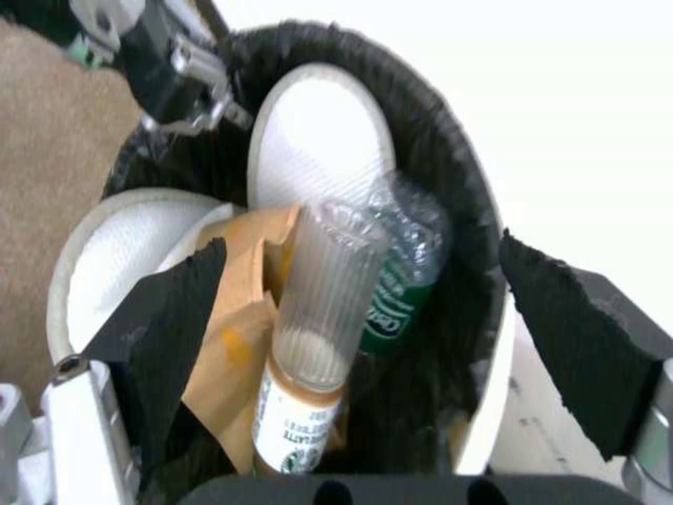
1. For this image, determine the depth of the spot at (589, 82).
0.254 m
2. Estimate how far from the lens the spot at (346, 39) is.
0.235 m
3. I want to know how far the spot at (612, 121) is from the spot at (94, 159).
0.690 m
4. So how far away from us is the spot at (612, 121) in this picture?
0.252 m
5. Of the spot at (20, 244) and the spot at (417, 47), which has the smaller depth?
the spot at (417, 47)
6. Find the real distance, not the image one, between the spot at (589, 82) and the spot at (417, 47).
0.164 m
